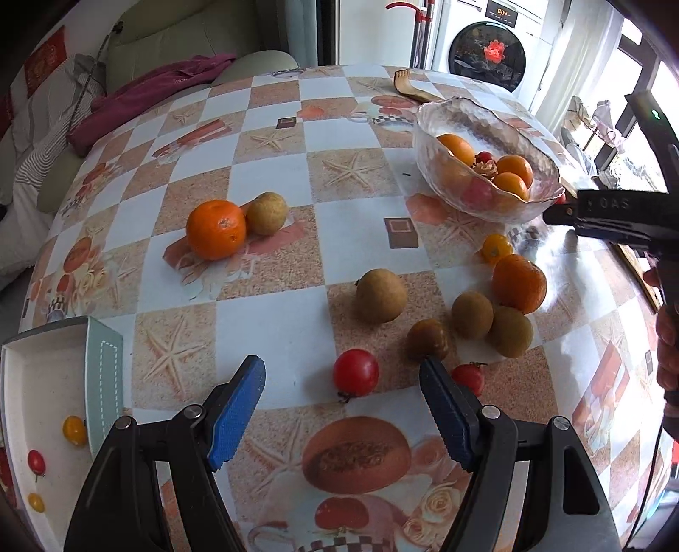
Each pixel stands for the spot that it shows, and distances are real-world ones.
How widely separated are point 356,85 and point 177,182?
0.255 m

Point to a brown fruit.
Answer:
(266, 213)

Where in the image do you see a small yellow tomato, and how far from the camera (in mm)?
[497,247], 144 mm

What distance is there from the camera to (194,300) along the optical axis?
0.469 feet

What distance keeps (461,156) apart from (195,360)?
0.742 ft

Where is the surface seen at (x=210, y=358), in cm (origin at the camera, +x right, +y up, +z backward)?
(-7.2, -3.8, -12.8)

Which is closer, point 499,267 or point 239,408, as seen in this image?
point 239,408

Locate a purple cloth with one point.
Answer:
(153, 94)

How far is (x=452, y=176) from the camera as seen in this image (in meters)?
0.142

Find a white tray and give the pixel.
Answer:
[26,382]

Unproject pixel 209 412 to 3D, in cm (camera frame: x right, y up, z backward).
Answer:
(-4.4, -4.1, -7.3)

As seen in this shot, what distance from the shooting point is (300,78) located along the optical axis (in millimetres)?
274

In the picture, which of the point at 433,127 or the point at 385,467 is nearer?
the point at 385,467

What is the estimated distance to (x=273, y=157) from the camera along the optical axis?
0.657 ft

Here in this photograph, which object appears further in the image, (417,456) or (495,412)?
(417,456)

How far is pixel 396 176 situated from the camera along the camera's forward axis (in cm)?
19.0

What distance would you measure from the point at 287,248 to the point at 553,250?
0.213 meters

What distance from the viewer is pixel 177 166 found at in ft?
0.663

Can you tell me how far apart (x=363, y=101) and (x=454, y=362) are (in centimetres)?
29.1

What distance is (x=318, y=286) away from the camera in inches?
5.84

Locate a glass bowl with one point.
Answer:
(450,115)

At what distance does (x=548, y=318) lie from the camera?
140 mm

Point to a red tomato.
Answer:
[355,373]
